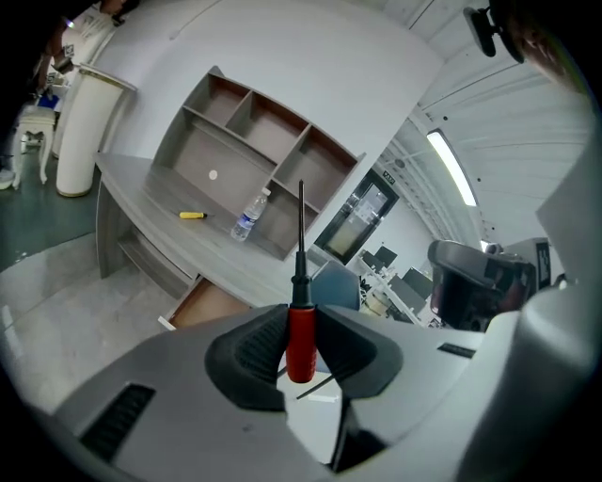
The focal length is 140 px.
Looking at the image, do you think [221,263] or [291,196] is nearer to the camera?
[221,263]

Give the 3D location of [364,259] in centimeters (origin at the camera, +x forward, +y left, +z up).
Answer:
(301.6, -144.2, -47.6)

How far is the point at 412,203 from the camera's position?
8.634 feet

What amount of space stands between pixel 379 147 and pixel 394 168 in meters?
2.507

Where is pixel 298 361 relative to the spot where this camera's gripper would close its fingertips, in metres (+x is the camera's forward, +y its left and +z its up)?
(-0.017, 0.009, -0.046)

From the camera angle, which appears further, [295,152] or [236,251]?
[295,152]

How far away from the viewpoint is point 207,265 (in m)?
0.302

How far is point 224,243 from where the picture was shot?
419 mm

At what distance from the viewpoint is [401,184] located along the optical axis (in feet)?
8.177

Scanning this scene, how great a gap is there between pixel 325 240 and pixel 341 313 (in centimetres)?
319.7

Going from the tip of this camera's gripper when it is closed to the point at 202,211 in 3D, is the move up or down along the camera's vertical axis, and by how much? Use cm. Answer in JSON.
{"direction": "up", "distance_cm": 15.5}

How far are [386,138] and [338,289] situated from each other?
2.767 feet

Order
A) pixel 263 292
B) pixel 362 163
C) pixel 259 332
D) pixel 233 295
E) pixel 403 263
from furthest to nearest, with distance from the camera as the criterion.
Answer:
pixel 403 263, pixel 362 163, pixel 263 292, pixel 233 295, pixel 259 332

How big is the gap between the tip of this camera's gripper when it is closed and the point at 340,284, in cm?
73.5

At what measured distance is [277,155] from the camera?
57.4cm

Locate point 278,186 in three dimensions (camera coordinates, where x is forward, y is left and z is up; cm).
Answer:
(61.6, 9.7, 23.2)

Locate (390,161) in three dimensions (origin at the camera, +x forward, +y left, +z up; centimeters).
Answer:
(215.6, -165.4, 140.6)

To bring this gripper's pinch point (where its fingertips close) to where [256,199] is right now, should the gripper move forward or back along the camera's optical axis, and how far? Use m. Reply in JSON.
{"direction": "forward", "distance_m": 0.339}

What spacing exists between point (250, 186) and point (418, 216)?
13.197ft

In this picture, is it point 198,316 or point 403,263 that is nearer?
point 198,316

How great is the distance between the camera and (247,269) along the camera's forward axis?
0.399 metres

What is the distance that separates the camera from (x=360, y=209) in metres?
3.036

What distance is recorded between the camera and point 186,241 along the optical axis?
0.308 m

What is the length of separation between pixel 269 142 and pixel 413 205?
3.416 meters

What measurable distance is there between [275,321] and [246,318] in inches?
0.74

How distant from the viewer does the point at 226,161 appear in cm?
56.8

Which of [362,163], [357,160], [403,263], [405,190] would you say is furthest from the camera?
[403,263]
